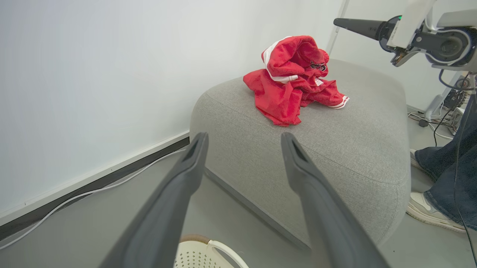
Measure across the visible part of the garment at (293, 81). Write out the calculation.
True size ≈ 17.0 cm
Endpoints: (254, 100), (327, 66)
Size in pixels = √((327 − 254)² + (100 − 66)²) = 81 px
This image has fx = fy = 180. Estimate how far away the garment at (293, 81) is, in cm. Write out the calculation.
Distance from the camera = focal length × true size / size in pixels = 180 × 17.0 / 81 = 37.8 cm
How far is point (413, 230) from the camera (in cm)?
55.0
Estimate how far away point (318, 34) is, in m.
1.287
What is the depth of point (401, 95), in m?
0.663
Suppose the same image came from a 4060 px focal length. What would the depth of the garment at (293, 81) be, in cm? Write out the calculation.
Distance from the camera = focal length × true size / size in pixels = 4060 × 17.0 / 81 = 852.1 cm
